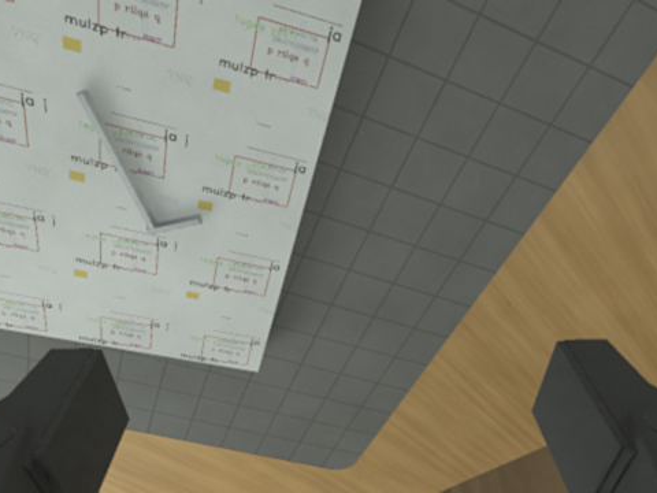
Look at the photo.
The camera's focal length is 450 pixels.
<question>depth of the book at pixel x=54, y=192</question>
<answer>The depth is 7.3 in.</answer>
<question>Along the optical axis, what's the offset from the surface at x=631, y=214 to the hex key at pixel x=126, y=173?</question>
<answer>Close to -1.4 in.</answer>
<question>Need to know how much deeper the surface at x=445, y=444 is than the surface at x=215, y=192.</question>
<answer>Depth difference is 5.2 in.</answer>
